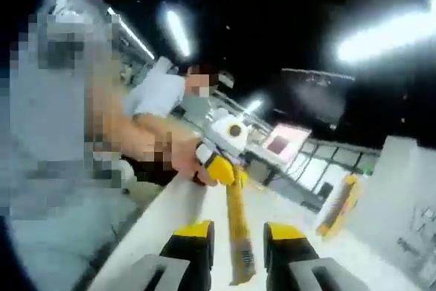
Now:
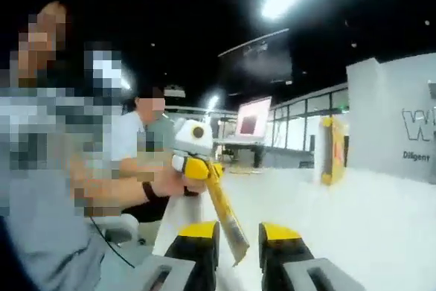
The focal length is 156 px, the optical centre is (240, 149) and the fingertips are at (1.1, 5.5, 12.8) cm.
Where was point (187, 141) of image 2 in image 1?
[219, 133]
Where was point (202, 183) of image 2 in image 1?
[216, 180]
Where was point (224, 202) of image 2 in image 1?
[243, 221]
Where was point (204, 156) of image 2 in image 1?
[231, 157]
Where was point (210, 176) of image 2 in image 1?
[235, 186]
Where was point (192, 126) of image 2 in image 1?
[231, 122]
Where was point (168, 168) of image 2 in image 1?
[189, 145]
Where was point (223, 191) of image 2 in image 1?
[243, 205]
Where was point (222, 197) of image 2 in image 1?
[242, 215]
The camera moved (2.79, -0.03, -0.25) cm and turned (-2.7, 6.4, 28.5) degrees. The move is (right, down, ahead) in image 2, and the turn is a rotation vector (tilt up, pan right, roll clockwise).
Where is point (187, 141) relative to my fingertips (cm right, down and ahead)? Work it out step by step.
In image 1: (219, 133)
Lens distortion: too large to triangulate
Depth ≈ 30.1 cm
Right of the camera ≈ -10.7 cm
Down from the camera ≈ -1.8 cm
From the fingertips = (right, down, depth) - fingertips = (-10.7, -1.8, 30.1) - (1.1, 5.5, 12.8) = (-11.8, -7.3, 17.3) cm
Between the fingers? no
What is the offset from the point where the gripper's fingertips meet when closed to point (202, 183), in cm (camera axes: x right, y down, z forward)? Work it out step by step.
In image 1: (216, 180)
Lens distortion: too large to triangulate
Depth ≈ 30.6 cm
Right of the camera ≈ -7.8 cm
Down from the camera ≈ 6.9 cm
From the fingertips = (right, down, depth) - fingertips = (-7.8, 6.9, 30.6) - (1.1, 5.5, 12.8) = (-8.9, 1.4, 17.8) cm
Between the fingers? no
